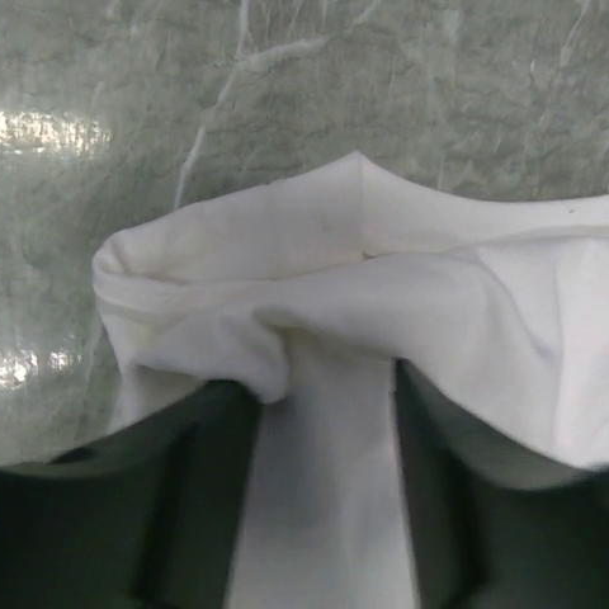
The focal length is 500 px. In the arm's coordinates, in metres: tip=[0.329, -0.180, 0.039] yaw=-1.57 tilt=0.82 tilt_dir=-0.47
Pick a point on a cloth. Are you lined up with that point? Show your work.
Cloth: at (585, 324)
Where the gripper would land if lowered straight down: (322, 364)
Error right in the picture ≈ 0.115 m
Error up in the picture ≈ 0.003 m
Picture right, in the arm's axes = (cos(yaw), sin(yaw)) = (cos(-1.57), sin(-1.57)) = (0.001, -1.000)
Picture up, in the arm's axes = (-sin(yaw), cos(yaw)) = (1.000, 0.001)
Move = error right × picture right + error up × picture up = 0.115 × (0.001, -1.000) + 0.003 × (1.000, 0.001) = (0.003, -0.115) m
New position = tip + move = (0.329, -0.180) + (0.003, -0.115) = (0.332, -0.295) m
Length of the move = √(0.003² + (-0.115)²) = 0.115 m
Lined up (within 0.02 m)? 0.115 ≥ 0.02, so no
